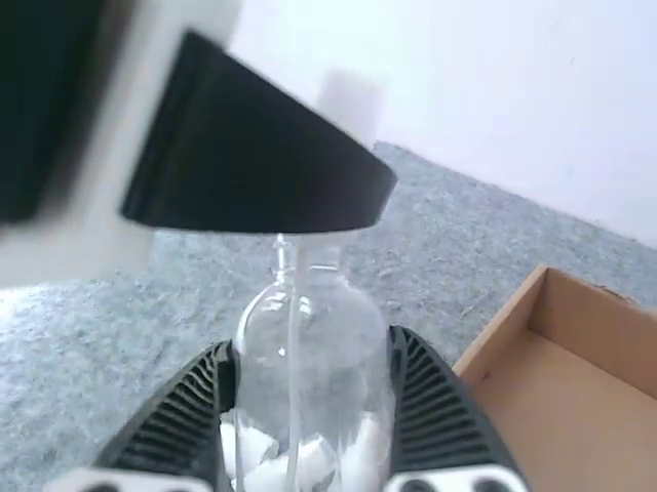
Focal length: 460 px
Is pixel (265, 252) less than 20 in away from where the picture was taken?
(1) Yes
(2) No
(1)

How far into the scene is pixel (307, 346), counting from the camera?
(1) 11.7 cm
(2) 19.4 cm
(1)

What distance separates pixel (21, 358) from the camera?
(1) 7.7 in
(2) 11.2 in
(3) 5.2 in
(2)

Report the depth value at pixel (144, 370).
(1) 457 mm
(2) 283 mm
(2)

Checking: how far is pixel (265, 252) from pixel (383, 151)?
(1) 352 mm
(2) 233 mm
(2)

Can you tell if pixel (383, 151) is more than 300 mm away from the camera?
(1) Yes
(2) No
(1)

